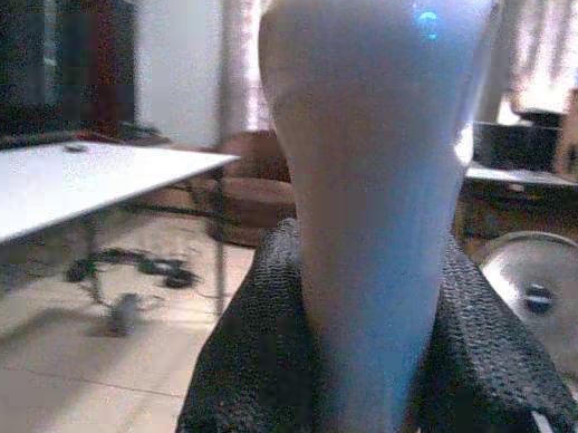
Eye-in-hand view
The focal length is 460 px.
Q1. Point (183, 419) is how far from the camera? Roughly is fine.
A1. ~0.06 metres

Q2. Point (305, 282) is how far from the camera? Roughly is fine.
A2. ~0.07 metres

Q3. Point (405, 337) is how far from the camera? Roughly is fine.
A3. ~0.06 metres

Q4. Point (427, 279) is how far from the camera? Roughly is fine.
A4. ~0.06 metres

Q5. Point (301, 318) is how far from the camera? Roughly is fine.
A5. ~0.07 metres

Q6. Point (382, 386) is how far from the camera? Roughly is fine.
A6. ~0.06 metres

